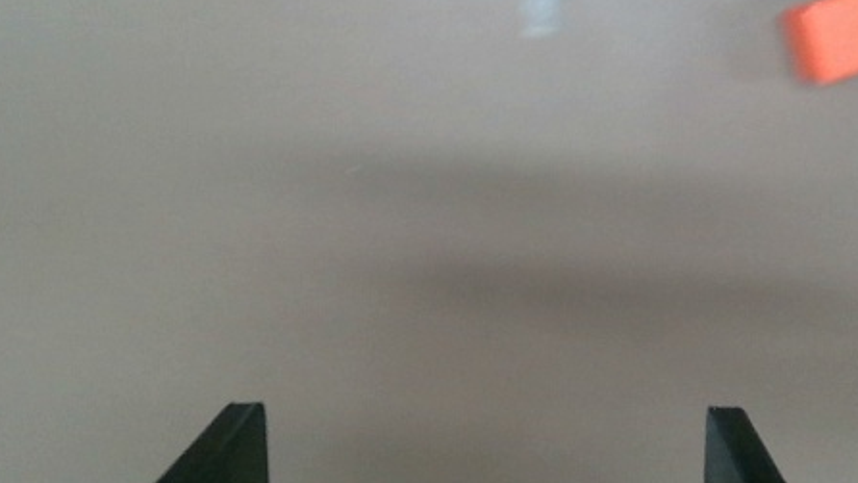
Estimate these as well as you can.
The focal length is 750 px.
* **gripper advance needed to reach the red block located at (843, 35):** 326 mm
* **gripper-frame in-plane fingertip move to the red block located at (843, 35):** right by 209 mm, then up by 102 mm
